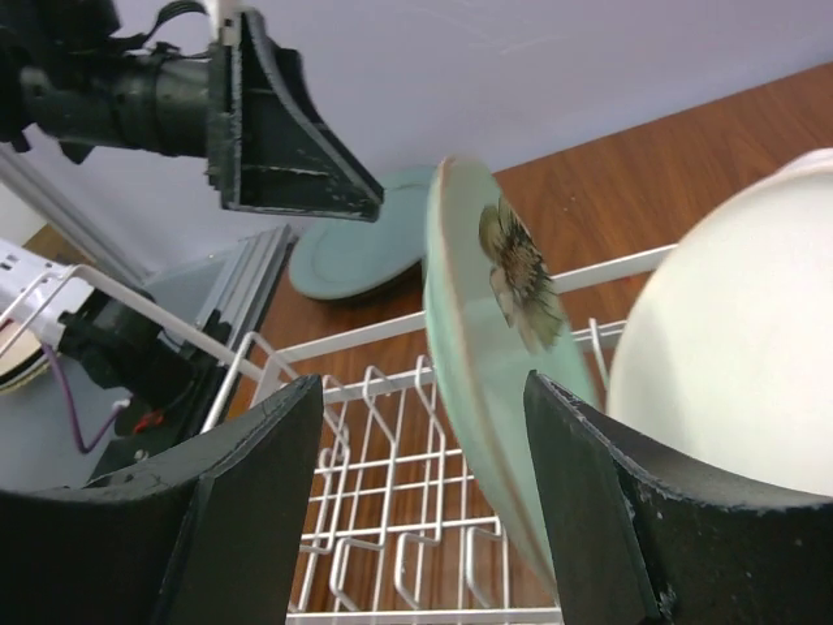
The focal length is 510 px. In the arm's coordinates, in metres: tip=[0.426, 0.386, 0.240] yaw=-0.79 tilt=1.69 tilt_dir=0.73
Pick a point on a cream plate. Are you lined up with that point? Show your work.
Cream plate: at (721, 370)
Where the gripper would land if lowered vertically: (572, 610)
Error right in the image ≈ 0.096 m
Error up in the image ≈ 0.041 m
Image right, in the arm's axes = (cos(yaw), sin(yaw)) = (cos(-0.79), sin(-0.79)) = (0.704, -0.710)
Image up, in the arm's axes = (-sin(yaw), cos(yaw)) = (0.710, 0.704)
Move = error right * image right + error up * image up = 0.096 * (0.704, -0.710) + 0.041 * (0.710, 0.704) = (0.097, -0.039) m
Target = tip + move = (0.426, 0.386) + (0.097, -0.039) = (0.523, 0.347) m
Length of the move = sqrt(0.097^2 + (-0.039)^2) = 0.105 m
Lined up (within 0.02 m)? 0.105 >= 0.02, so no
